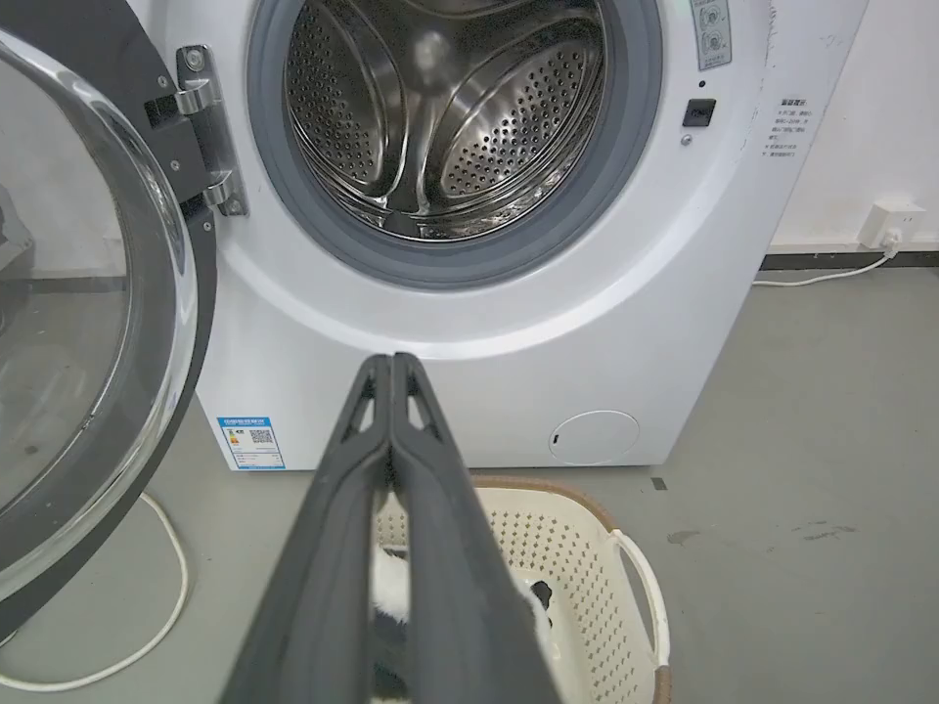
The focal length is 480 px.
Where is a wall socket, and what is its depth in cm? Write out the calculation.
Position in the image: (897, 216)
Edge pixels: (879, 248), (905, 200)
Size in the image = √((905 - 879)² + (248 - 200)²) = 55 px
Actual size ≈ 10.9 cm
Depth = focal length · actual size / size in the image = 480 · 10.9 / 55 = 95.1 cm
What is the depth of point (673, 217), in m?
0.44
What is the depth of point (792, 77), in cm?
35.0
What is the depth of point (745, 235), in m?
0.43
